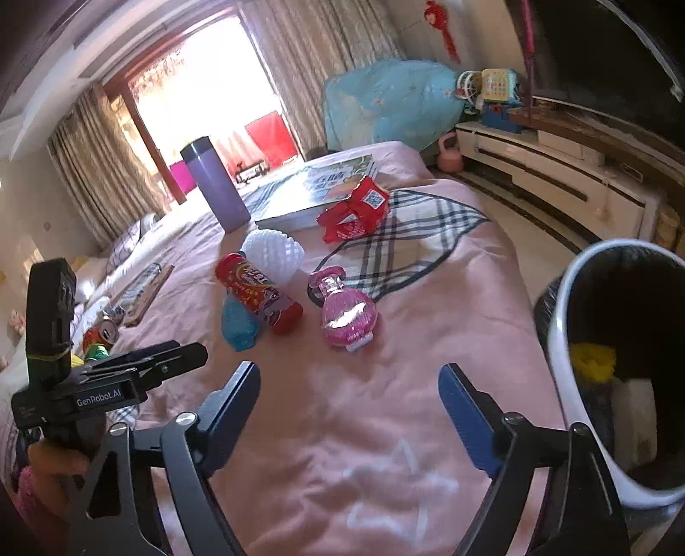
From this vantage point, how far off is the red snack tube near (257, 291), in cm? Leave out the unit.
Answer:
20.4
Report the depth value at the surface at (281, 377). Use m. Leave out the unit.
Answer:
0.176
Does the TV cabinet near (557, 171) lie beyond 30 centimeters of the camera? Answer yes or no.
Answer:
yes
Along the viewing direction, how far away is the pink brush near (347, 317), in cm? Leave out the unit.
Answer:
17.9
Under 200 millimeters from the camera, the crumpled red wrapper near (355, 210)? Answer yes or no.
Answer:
no
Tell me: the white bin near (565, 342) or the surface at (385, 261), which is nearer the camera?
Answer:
white bin near (565, 342)
